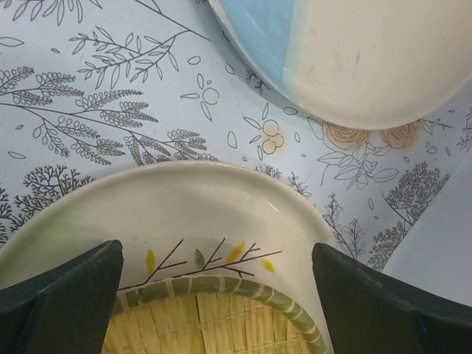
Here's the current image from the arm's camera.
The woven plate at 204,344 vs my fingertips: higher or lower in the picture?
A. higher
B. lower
B. lower
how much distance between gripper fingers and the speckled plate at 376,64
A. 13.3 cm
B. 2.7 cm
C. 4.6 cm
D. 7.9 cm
A. 13.3 cm
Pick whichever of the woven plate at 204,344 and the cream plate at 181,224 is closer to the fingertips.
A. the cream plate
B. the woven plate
A. the cream plate
